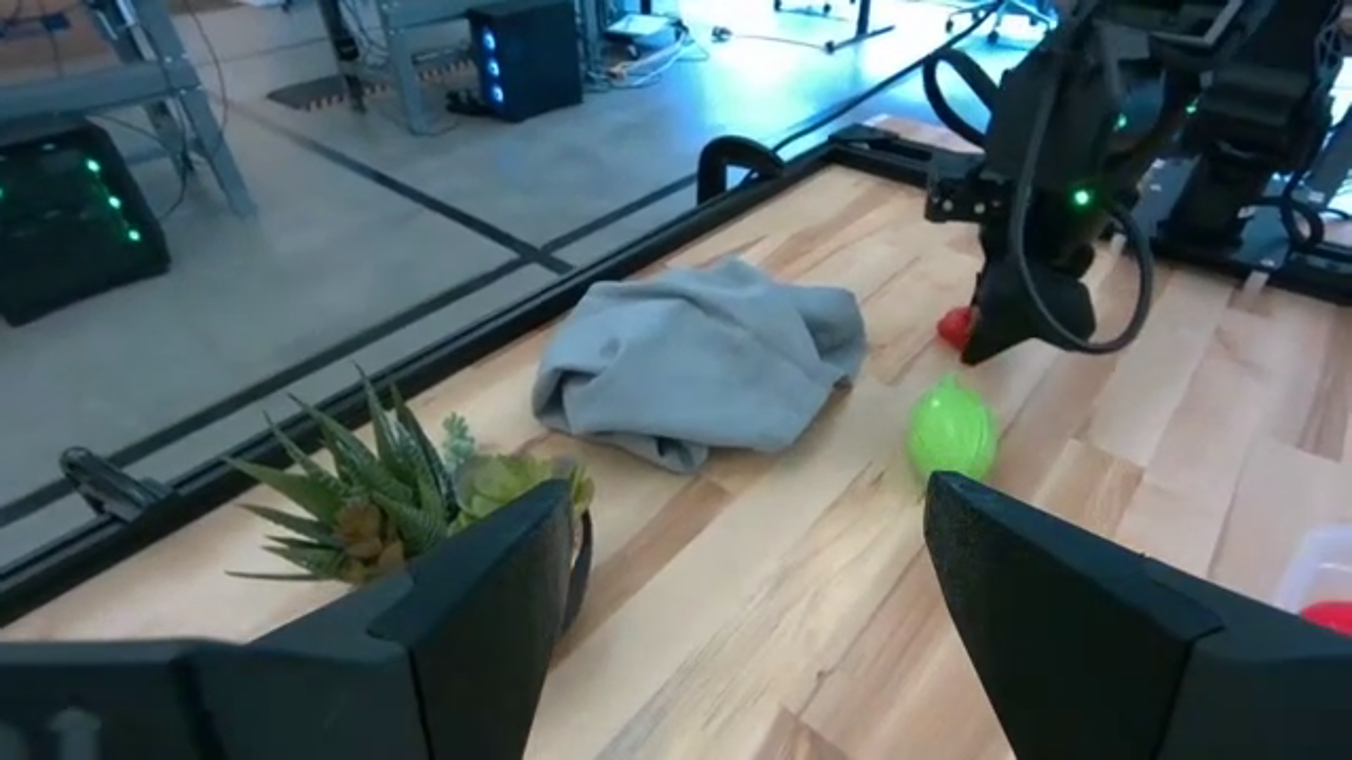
**Does the width of the grey cloth exceed 7.4 centimetres?**
Yes.

**Between the potted plant at (406, 492) and the grey cloth at (698, 359), what's the distance in cm? Roughly is fine.**
20

**What's nearer the camera in this picture, the potted plant or the grey cloth?**
potted plant

